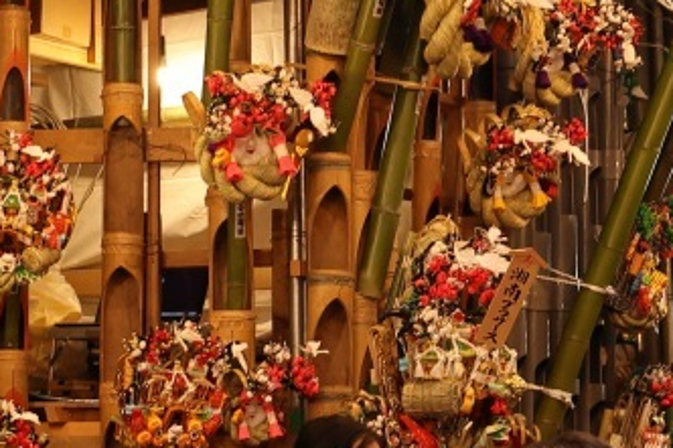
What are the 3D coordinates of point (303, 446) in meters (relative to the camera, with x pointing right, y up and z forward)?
(-0.08, -0.54, 4.54)

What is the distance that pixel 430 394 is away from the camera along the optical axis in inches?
275

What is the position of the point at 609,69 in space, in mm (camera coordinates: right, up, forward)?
(1454, 826, 10147)

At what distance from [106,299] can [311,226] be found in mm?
847

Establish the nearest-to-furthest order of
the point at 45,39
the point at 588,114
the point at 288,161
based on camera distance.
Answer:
the point at 288,161
the point at 45,39
the point at 588,114

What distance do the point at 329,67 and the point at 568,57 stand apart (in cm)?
134

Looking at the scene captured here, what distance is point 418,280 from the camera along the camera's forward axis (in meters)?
7.14

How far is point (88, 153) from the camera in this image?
728 cm

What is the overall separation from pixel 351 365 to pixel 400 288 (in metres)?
0.37

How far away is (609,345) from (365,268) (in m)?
2.81

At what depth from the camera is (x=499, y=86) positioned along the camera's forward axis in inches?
335

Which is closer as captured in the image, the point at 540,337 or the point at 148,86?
the point at 148,86

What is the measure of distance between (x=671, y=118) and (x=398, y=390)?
9.16ft

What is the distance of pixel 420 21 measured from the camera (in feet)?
23.6

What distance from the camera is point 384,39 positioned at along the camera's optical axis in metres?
7.29

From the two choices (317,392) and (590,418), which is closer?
(317,392)

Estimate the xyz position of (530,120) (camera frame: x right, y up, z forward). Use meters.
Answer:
(0.79, 0.42, 7.72)

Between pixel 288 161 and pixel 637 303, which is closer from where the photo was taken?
pixel 288 161

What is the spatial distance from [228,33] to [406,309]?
123cm

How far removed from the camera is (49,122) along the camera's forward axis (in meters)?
8.86

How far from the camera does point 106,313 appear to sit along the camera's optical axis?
721 cm

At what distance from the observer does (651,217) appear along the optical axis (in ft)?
30.5

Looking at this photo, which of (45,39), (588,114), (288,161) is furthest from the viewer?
(588,114)
